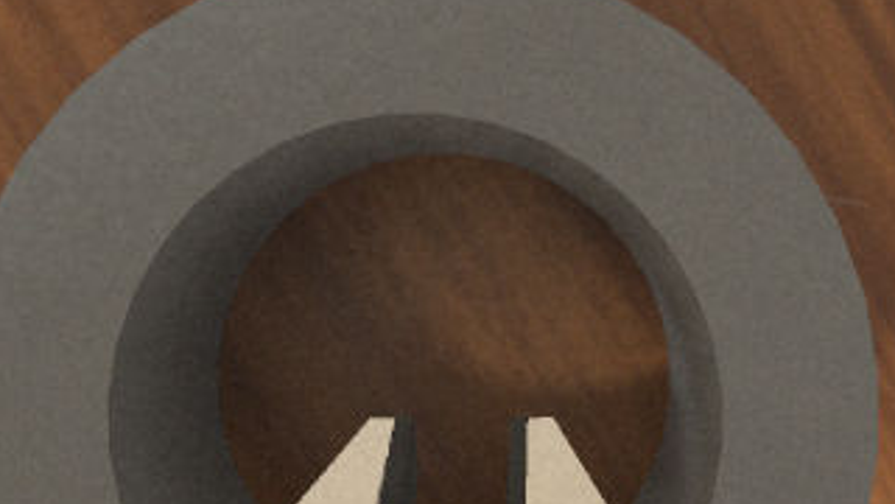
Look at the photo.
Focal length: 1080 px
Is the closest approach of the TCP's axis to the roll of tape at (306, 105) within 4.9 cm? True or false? True.
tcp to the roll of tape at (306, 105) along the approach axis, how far 2.8 cm.
